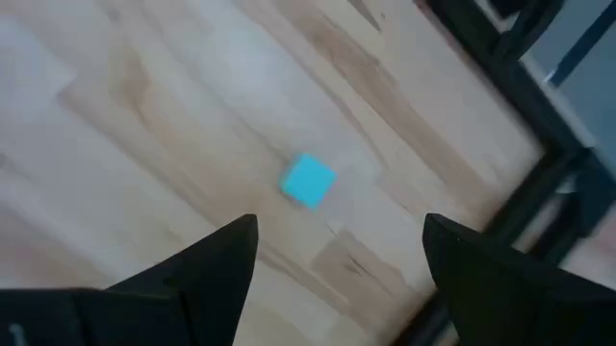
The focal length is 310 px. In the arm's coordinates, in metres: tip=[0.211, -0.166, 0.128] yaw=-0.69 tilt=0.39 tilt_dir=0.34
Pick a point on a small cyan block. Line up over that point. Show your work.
Small cyan block: at (308, 181)
Where the gripper would land: (294, 196)
Offset right in the image ≈ 0.010 m
Offset up in the image ≈ 0.010 m
Image right, in the arm's axes = (cos(yaw), sin(yaw)) = (cos(-0.69), sin(-0.69)) = (0.771, -0.637)
Image up, in the arm's axes = (-sin(yaw), cos(yaw)) = (0.637, 0.771)
Move = offset right * image right + offset up * image up = 0.010 * (0.771, -0.637) + 0.010 * (0.637, 0.771) = (0.014, 0.001) m
New position = tip + move = (0.211, -0.166) + (0.014, 0.001) = (0.225, -0.165) m
Length of the move = sqrt(0.014^2 + 0.001^2) = 0.014 m
Lined up before the move (within 0.02 m)? 0.014 < 0.02, so yes
